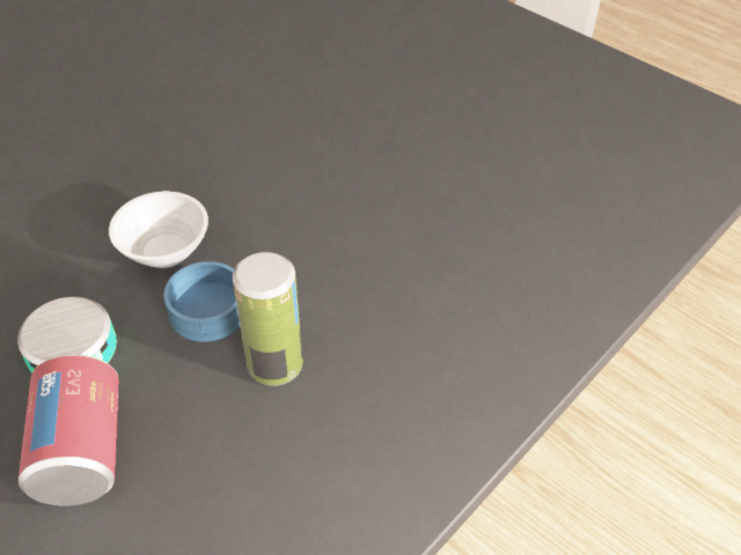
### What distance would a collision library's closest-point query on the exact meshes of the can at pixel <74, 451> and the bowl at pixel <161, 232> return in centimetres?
13.3

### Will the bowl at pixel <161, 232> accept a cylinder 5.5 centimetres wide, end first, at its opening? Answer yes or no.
yes

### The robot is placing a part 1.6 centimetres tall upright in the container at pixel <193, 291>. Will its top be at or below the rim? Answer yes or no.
yes

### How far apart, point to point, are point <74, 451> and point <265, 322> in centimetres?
18.4

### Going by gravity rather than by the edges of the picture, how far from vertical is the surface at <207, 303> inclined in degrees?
90

